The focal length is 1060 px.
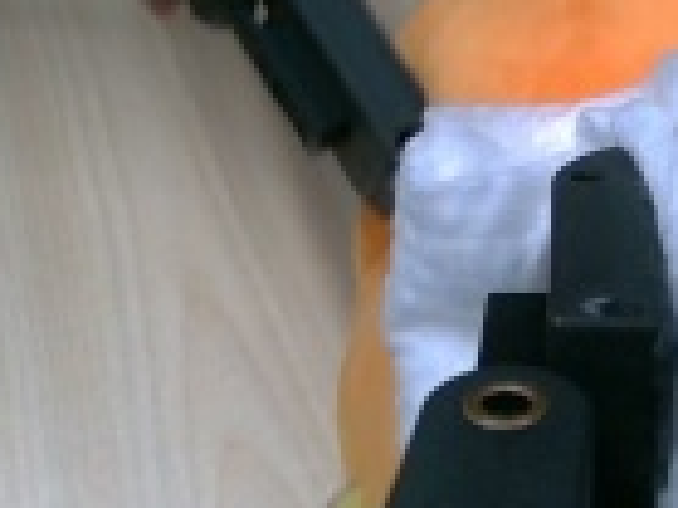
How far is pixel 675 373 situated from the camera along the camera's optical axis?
78 millimetres

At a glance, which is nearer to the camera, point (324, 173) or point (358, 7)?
point (358, 7)

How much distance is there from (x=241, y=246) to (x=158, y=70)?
0.231 ft

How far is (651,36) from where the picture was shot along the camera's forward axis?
11.8cm

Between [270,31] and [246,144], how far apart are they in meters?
0.125

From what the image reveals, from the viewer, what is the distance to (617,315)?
2.87 inches

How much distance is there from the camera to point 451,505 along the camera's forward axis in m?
0.061

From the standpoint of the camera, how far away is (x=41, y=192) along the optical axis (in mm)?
278

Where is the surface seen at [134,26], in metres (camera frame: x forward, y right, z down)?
(0.316, -0.057, -0.065)

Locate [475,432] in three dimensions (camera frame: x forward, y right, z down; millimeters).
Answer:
(67, 9, 11)

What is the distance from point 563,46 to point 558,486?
0.227ft

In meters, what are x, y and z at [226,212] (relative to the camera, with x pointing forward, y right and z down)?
(0.264, -0.025, -0.010)

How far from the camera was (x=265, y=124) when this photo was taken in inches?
11.11

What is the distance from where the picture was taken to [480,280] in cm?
9.7

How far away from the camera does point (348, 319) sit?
238 mm

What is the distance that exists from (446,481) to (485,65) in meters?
0.070

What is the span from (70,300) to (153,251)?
2.0 cm

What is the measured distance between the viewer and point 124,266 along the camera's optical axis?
0.259 meters

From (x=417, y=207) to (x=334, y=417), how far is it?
0.125 m
